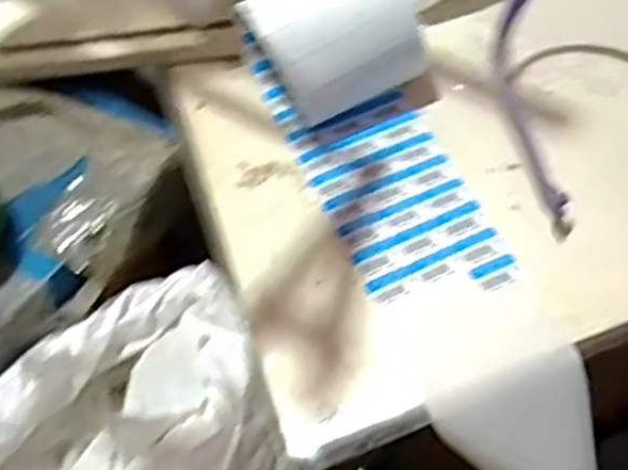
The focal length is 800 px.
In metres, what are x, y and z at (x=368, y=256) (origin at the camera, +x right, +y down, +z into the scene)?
(0.041, 0.016, 0.587)

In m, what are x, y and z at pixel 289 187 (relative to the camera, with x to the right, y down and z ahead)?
(-0.018, -0.038, 0.638)

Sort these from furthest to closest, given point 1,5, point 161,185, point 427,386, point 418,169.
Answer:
point 1,5, point 161,185, point 418,169, point 427,386

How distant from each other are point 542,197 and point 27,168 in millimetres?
425

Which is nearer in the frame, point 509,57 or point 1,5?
point 509,57

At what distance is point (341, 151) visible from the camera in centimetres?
64.4

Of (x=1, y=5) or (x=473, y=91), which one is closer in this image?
(x=473, y=91)

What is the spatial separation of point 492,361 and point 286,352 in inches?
5.61

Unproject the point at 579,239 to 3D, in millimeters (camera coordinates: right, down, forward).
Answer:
(197, 3, 572)

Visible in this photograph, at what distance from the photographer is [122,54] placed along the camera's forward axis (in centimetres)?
72.7

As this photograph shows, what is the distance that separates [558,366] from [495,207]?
133 mm

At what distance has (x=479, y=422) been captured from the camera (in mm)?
515

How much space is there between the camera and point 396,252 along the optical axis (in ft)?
1.924

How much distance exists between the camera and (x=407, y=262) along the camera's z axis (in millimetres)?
585

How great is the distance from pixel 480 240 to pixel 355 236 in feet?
0.306

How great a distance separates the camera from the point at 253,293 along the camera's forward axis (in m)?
0.597

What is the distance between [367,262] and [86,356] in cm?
24.6

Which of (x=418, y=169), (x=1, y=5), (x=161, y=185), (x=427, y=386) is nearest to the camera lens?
(x=427, y=386)

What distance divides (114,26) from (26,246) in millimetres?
217

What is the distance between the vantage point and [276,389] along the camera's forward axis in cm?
54.9

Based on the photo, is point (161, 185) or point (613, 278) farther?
point (161, 185)

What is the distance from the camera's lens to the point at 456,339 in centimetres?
53.8

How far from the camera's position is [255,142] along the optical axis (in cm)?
66.8
